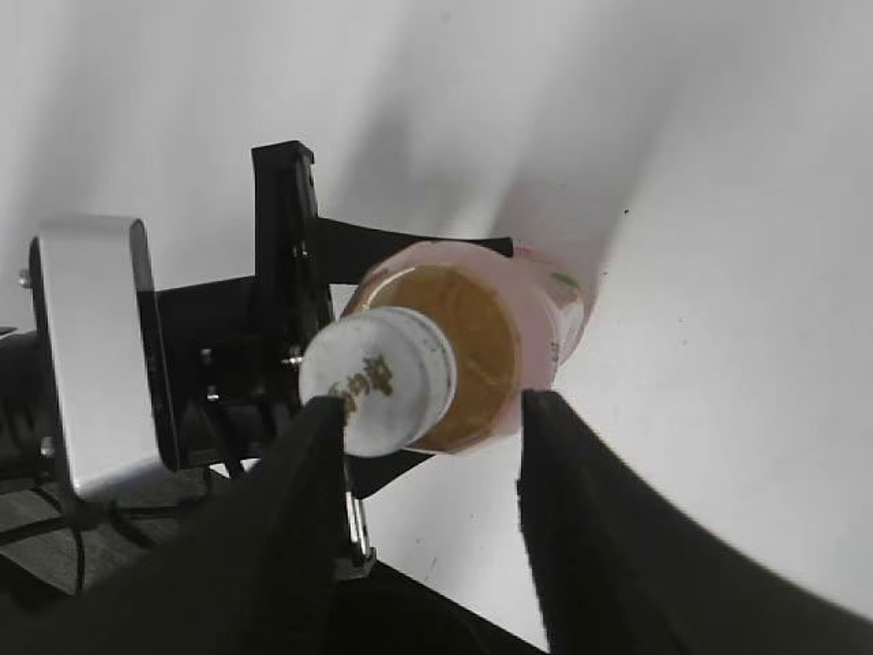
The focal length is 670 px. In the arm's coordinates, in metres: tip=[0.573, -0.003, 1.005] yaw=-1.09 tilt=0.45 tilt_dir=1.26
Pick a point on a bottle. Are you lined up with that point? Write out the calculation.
Bottle: pixel (489, 326)
Going straight down, the gripper lands at: (492, 382)
Offset right in the picture ≈ -0.002 m
Offset up in the picture ≈ 0.013 m
Picture right, in the arm's axes = (cos(yaw), sin(yaw)) = (cos(-1.09), sin(-1.09)) = (0.462, -0.887)
Picture up, in the arm's axes = (-sin(yaw), cos(yaw)) = (0.887, 0.462)
Move = offset right × picture right + offset up × picture up = -0.002 × (0.462, -0.887) + 0.013 × (0.887, 0.462) = (0.011, 0.008) m
New position = tip + move = (0.573, -0.003) + (0.011, 0.008) = (0.584, 0.005) m
Length of the move = √(0.011² + 0.008²) = 0.014 m
Lined up (within 0.02 m)? 0.014 < 0.02, so yes
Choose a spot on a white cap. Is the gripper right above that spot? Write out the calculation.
White cap: pixel (386, 358)
Going straight down, the gripper lands at: (492, 382)
Offset right in the picture ≈ -0.013 m
Offset up in the picture ≈ 0.014 m
Picture right, in the arm's axes = (cos(yaw), sin(yaw)) = (cos(-1.09), sin(-1.09)) = (0.462, -0.887)
Picture up, in the arm's axes = (-sin(yaw), cos(yaw)) = (0.887, 0.462)
Move = offset right × picture right + offset up × picture up = -0.013 × (0.462, -0.887) + 0.014 × (0.887, 0.462) = (0.006, 0.018) m
New position = tip + move = (0.573, -0.003) + (0.006, 0.018) = (0.579, 0.015) m
Length of the move = √(0.006² + 0.018²) = 0.019 m
Lined up (within 0.02 m)? 0.019 < 0.02, so yes
